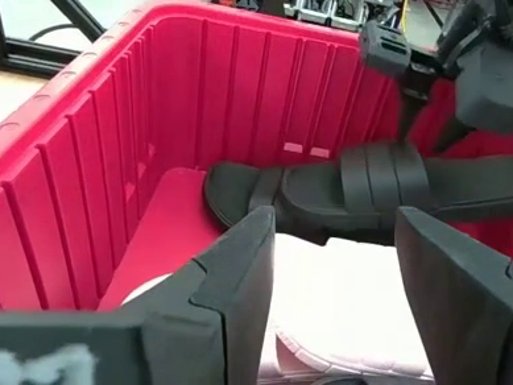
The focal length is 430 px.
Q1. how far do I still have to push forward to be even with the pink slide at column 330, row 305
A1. 15.2 centimetres

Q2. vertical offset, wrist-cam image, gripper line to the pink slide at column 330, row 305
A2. Down 15.5 centimetres

